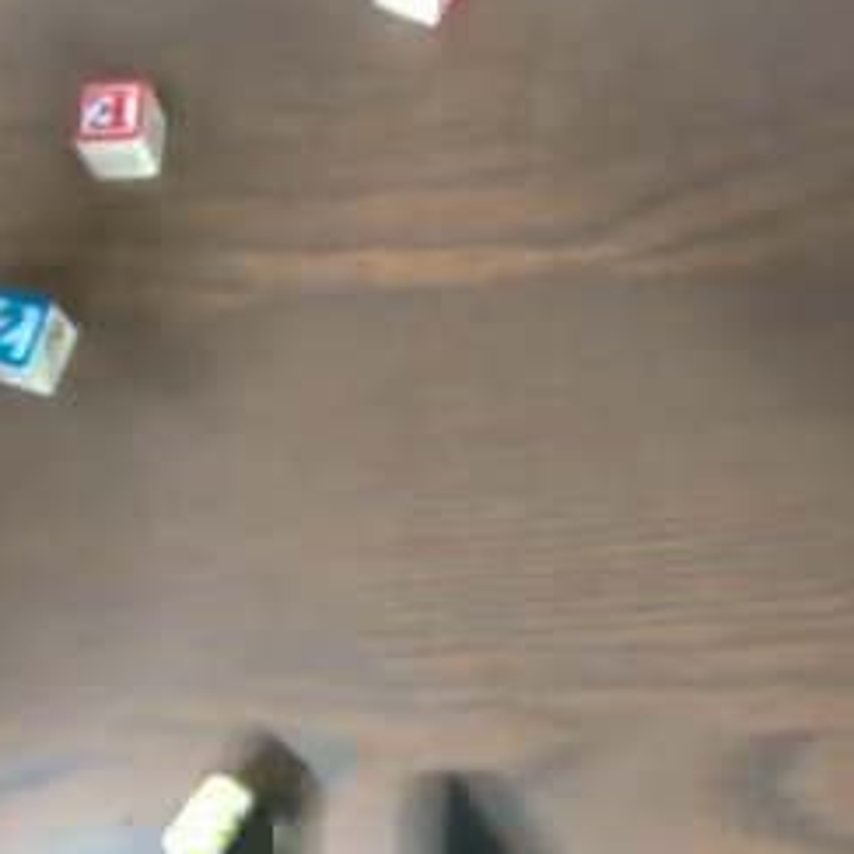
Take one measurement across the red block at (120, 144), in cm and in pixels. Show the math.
Actual span ≈ 4.1 cm
Edges: (120, 78), (120, 180)
Span in pixels = 180 - 78 = 102 px
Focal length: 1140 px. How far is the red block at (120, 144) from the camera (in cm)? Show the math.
Distance = focal length * actual span / span in pixels = 1140 * 4.1 / 102 = 45.8 cm
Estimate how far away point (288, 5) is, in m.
0.511
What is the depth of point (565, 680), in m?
0.415
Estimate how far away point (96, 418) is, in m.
0.465
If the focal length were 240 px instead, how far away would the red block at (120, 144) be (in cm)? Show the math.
Distance = focal length * actual span / span in pixels = 240 * 4.1 / 102 = 9.6 cm
